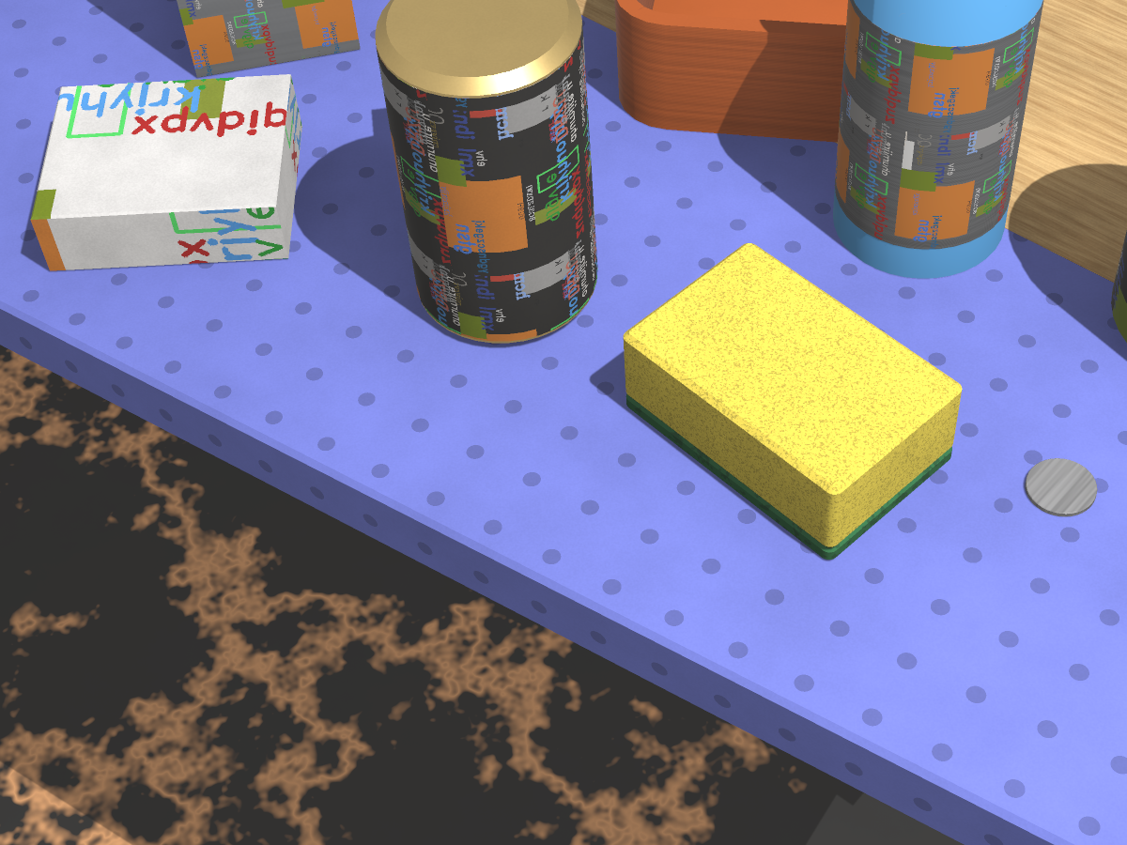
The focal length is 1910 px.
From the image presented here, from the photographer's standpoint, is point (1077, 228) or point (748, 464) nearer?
point (748, 464)

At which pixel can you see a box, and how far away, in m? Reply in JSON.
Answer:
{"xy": [169, 173], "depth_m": 0.703}

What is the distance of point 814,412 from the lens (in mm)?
602

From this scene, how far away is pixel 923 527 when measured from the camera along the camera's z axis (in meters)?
0.617

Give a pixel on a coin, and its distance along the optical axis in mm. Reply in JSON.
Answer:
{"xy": [1060, 487], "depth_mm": 622}

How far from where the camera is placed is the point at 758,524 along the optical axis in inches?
24.47

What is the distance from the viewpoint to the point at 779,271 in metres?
0.641

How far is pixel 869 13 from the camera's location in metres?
0.613

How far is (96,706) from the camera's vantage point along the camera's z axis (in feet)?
4.451

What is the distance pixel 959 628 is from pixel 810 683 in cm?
5.1

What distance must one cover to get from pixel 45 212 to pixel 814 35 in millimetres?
288

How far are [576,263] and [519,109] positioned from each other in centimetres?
8.2

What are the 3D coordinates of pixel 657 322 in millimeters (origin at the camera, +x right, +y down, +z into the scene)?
(31, -33, 630)

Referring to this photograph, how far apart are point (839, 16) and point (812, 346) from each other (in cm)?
21.4

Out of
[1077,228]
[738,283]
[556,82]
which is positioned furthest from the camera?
[1077,228]

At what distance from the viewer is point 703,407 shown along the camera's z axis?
2.012 feet

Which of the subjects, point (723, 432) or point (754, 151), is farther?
point (754, 151)

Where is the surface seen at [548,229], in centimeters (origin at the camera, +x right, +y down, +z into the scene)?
(-0.5, -6.4, 63.7)

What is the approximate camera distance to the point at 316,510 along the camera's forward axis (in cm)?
145.7
